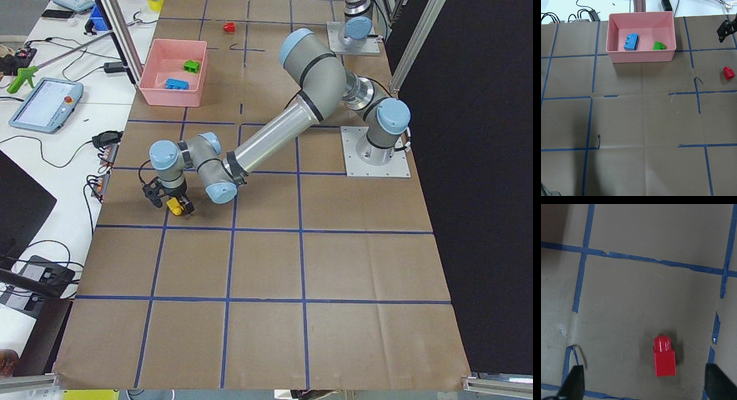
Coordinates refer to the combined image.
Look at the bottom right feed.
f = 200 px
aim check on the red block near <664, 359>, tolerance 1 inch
No.
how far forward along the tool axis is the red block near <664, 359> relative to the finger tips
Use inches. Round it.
5 inches.
